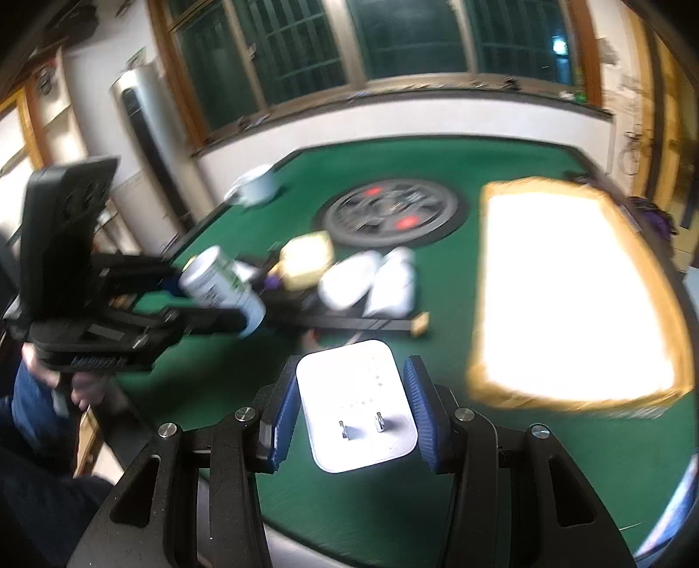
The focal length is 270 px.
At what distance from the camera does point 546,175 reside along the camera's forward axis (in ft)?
1.142

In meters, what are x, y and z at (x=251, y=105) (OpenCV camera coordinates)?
(-0.657, -1.261, 1.366)

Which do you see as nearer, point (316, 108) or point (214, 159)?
point (316, 108)

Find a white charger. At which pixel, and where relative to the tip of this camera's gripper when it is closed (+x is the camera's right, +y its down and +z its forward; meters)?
(356, 406), offset (0.001, 0.005, -0.035)

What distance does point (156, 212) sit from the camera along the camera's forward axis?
1.515m

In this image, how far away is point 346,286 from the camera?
20.6 cm

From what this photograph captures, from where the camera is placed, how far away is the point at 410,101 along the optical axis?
1.038m

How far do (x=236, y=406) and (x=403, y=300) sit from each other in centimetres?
15.6

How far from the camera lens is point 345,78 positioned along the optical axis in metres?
1.172

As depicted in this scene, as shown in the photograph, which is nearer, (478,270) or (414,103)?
(478,270)

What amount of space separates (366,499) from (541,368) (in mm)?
142

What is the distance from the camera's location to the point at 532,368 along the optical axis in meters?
0.149

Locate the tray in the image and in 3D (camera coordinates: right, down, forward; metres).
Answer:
[494,197], at (0.181, -0.124, 0.289)

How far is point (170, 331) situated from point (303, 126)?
155.6 centimetres

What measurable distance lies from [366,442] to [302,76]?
6.037 feet

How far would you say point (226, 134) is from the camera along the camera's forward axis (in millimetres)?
1483

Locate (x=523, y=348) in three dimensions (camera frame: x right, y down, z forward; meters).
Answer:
(0.125, 0.039, 0.163)

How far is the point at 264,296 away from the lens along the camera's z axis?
23.3 centimetres

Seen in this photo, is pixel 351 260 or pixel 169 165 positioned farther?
pixel 169 165
